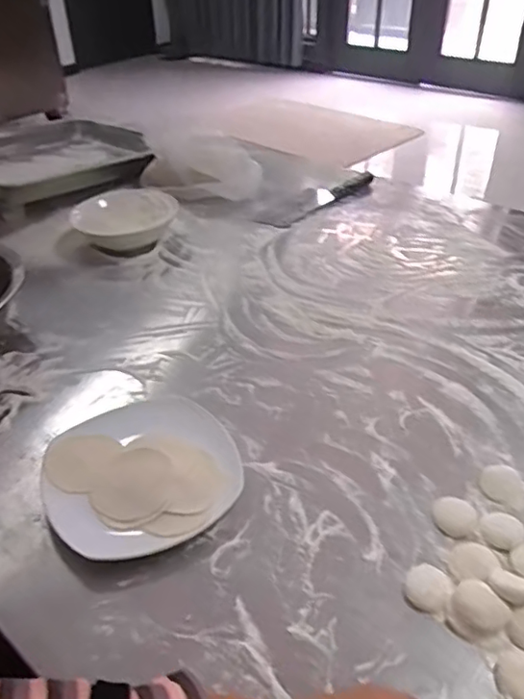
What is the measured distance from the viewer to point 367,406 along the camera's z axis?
0.644m

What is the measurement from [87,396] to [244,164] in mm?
646

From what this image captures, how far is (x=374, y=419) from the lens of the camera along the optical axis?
24.76 inches

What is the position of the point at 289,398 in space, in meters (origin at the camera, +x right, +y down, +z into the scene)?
(0.031, 0.055, 0.655)

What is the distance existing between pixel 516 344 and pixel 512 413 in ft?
0.420

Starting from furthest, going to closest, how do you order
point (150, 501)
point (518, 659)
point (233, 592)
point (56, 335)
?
point (56, 335)
point (150, 501)
point (233, 592)
point (518, 659)

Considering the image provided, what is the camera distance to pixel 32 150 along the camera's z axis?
53.48 inches

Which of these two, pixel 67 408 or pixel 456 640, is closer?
pixel 456 640

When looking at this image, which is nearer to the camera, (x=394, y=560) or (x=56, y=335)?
(x=394, y=560)

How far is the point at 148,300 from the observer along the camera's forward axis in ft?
2.736

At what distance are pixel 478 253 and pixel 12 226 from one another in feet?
2.601

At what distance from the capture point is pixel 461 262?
0.895m

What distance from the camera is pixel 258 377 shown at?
684 mm

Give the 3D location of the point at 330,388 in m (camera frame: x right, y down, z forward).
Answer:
(0.077, 0.045, 0.668)

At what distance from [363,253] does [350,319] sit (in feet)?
0.626

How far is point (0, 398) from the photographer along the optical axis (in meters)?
0.665

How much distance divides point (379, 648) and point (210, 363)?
361mm

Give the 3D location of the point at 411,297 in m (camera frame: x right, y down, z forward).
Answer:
(0.207, -0.072, 0.812)

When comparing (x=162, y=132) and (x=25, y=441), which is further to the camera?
(x=162, y=132)

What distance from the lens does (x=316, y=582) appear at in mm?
480

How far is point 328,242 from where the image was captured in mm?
945

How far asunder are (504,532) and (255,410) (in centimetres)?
27.1

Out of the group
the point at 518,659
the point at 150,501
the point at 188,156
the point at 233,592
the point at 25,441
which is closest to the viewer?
the point at 518,659
